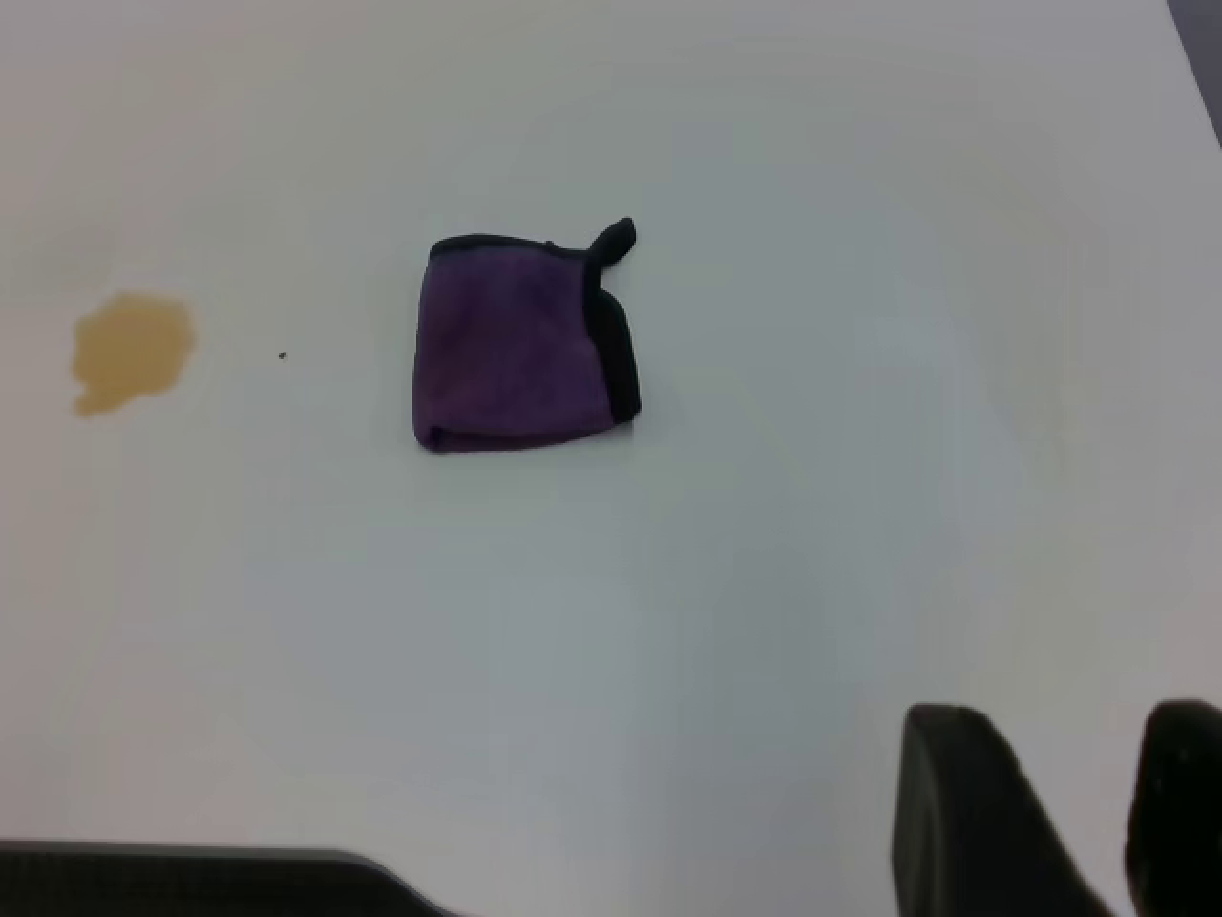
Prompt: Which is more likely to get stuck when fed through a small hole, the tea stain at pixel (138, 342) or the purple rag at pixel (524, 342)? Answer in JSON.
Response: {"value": "the purple rag"}

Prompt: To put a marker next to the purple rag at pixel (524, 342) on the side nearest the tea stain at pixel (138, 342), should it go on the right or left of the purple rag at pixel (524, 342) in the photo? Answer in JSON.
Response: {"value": "left"}

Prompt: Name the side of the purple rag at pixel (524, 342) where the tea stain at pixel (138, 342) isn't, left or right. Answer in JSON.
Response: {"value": "right"}

